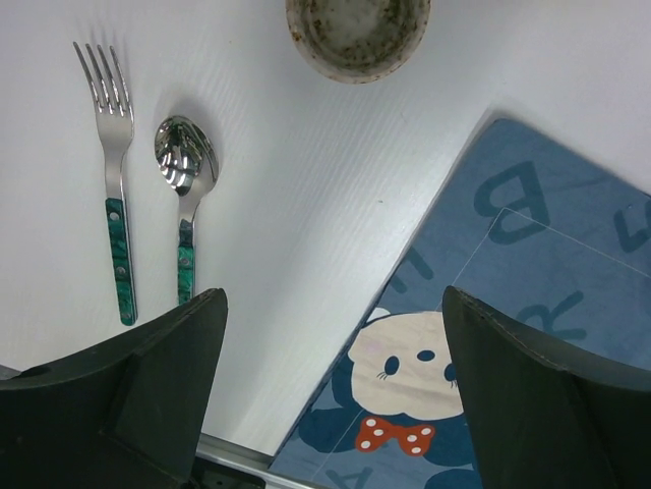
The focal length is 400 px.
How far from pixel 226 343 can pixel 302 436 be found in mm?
135

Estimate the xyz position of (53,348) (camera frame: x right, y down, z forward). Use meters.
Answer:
(-0.250, 0.093, 0.353)

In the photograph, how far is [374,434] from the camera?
1.310ft

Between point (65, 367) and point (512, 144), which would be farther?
point (512, 144)

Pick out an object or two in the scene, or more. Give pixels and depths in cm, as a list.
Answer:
- cup (356, 35): 23.5 cm
- green-handled fork (113, 203): 28.1 cm

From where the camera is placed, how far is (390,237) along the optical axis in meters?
0.298

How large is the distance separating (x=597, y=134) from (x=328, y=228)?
0.635ft

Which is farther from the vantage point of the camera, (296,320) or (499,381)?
(296,320)

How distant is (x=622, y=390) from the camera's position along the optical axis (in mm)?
55

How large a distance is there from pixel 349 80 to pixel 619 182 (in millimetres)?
205

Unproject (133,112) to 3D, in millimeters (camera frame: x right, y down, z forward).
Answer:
(-130, -87, 260)

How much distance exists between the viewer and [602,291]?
318 millimetres

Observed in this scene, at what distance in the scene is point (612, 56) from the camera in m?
0.241

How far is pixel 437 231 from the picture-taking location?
29.6 centimetres

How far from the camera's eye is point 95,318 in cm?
33.7

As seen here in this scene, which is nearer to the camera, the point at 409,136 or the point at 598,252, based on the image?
the point at 409,136

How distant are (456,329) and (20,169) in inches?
12.21

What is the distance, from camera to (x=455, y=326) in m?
0.133
